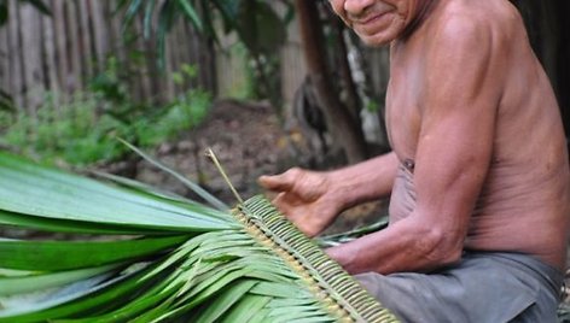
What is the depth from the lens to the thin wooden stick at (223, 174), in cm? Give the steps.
Edges: (206, 149), (242, 203)
Real size across the line of sight ≈ 14.4 cm
Apparent size = √((242 − 206)² + (203 − 149)²) = 65 px
Focal length ≈ 1100 px
Distance from the camera = focal length × real size / apparent size = 1100 × 14.4 / 65 = 243.7 cm
